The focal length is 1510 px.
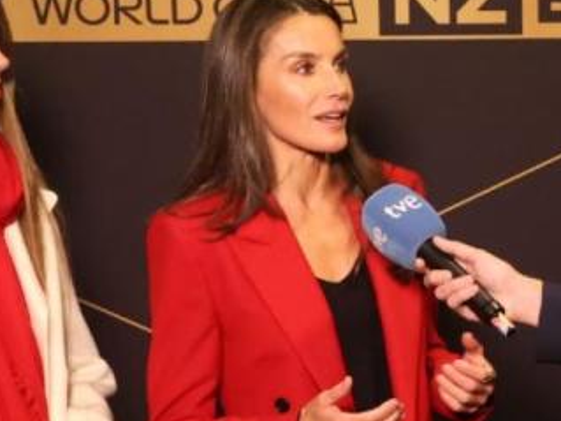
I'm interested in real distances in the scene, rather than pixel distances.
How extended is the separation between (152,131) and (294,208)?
0.57m

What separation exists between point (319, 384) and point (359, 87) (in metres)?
0.90

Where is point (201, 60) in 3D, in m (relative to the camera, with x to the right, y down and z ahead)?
(-0.15, -0.30, 3.12)

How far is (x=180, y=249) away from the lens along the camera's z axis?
256 cm

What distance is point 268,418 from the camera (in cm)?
246

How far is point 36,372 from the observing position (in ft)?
7.72

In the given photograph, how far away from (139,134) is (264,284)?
2.29 feet

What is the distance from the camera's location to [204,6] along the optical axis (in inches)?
122

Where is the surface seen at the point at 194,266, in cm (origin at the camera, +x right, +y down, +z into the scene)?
(-14, 9, 254)

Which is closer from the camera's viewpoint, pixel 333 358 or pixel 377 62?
pixel 333 358

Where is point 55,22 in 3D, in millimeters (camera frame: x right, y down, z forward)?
(-434, -365, 3084)

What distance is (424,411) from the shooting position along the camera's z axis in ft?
8.42

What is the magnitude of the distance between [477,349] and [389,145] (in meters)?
0.79

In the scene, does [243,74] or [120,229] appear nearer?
[243,74]

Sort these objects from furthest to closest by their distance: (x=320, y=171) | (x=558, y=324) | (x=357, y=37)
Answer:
(x=357, y=37) > (x=320, y=171) > (x=558, y=324)

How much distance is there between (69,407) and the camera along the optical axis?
95.3 inches

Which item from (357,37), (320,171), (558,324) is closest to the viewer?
(558,324)

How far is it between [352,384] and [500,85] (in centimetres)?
97

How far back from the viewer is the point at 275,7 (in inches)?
104

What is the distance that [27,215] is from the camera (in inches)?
95.5

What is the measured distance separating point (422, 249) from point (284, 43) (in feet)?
1.53

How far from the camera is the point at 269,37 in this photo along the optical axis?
262 centimetres

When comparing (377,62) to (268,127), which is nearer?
(268,127)
